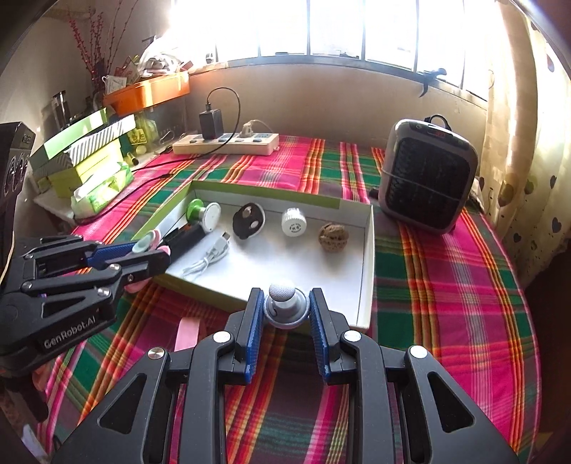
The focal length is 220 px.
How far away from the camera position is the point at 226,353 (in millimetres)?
74

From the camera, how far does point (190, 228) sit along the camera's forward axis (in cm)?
22.7

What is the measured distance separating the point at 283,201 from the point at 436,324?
0.216 m

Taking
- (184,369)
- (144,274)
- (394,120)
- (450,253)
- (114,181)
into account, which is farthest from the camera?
(394,120)

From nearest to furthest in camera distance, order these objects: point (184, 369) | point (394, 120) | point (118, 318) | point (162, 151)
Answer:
point (184, 369), point (118, 318), point (394, 120), point (162, 151)

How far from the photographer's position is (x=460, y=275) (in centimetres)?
19.8

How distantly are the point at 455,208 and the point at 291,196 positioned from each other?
201 millimetres

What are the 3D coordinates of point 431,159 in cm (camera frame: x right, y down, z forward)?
(16.3, -8.9, 19.2)

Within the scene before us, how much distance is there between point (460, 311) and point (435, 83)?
1.744 feet

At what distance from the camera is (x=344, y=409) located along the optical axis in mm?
119

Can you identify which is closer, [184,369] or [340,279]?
[184,369]

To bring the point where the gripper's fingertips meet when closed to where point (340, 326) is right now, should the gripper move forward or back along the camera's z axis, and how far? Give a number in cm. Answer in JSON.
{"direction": "back", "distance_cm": 4.4}

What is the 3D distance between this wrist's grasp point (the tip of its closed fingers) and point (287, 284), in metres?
0.032

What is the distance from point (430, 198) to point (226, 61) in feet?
2.079

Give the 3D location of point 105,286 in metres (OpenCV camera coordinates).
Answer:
(-0.098, 0.026, 0.088)

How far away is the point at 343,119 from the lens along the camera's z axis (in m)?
0.501

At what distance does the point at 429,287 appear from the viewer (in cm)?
19.0

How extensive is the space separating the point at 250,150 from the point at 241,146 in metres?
0.022

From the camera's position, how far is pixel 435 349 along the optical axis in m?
0.143

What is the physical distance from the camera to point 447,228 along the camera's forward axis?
22.1 cm

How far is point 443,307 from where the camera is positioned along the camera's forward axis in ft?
0.561

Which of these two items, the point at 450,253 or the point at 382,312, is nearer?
the point at 382,312

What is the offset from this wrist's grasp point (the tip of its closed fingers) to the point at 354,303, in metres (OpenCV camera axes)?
(0.062, 0.020, 0.054)

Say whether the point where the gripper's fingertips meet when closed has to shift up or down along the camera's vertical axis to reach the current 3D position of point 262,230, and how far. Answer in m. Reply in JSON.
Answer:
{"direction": "up", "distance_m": 0.047}

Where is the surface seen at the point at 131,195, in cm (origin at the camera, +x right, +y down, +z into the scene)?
(-28.3, -8.1, 33.0)

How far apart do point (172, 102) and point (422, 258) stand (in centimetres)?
70.4

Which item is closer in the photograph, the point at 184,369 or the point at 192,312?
the point at 184,369
